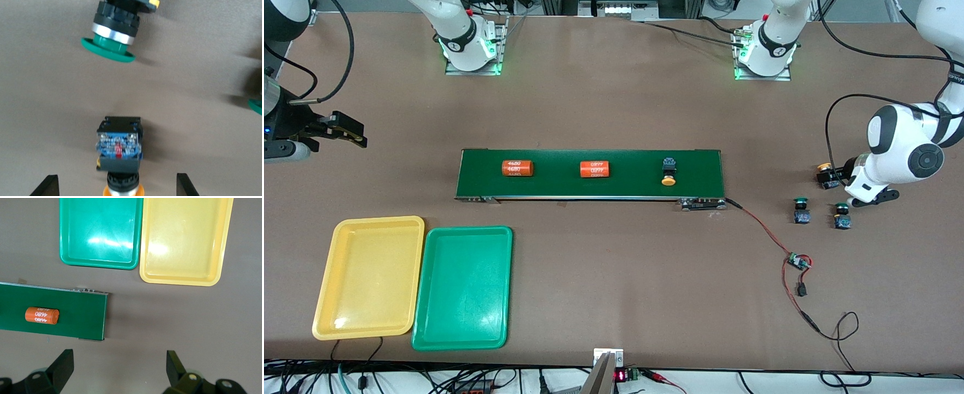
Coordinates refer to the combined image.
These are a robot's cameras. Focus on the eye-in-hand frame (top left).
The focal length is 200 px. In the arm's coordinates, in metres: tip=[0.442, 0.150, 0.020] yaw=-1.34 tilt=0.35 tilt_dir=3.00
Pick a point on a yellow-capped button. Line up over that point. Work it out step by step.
Yellow-capped button: at (119, 149)
Spot straight below the gripper: (119, 174)
Error right in the image ≈ 0.001 m
Error up in the image ≈ 0.025 m
Image right, in the arm's axes = (cos(yaw), sin(yaw)) = (cos(-1.34), sin(-1.34)) = (0.229, -0.973)
Image up, in the arm's axes = (-sin(yaw), cos(yaw)) = (0.973, 0.229)
Move = error right × image right + error up × image up = 0.001 × (0.229, -0.973) + 0.025 × (0.973, 0.229) = (0.025, 0.005) m
Goal = tip + move = (0.442, 0.150) + (0.025, 0.005) = (0.467, 0.155) m
Distance to move = √(0.025² + 0.005²) = 0.025 m
Lined up before moving (within 0.02 m)? 0.025 ≥ 0.02, so no
